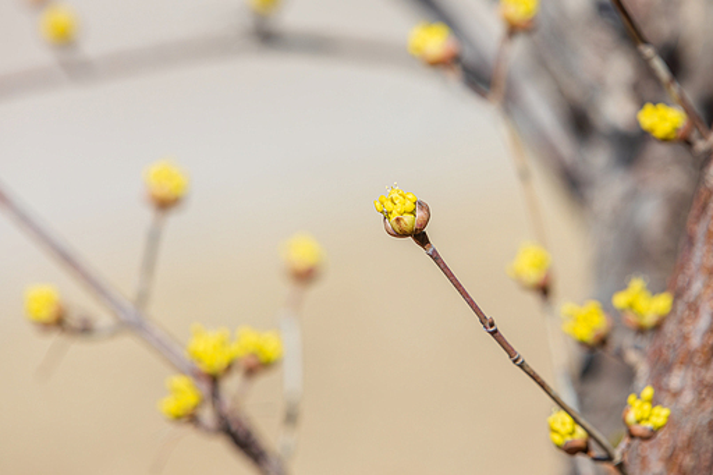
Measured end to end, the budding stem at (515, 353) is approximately 4.4 centimeters.
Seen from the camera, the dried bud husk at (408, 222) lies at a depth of 11.8 centimeters.
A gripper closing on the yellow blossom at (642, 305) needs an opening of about 1.0 centimeters.
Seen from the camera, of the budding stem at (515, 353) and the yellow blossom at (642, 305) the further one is the yellow blossom.
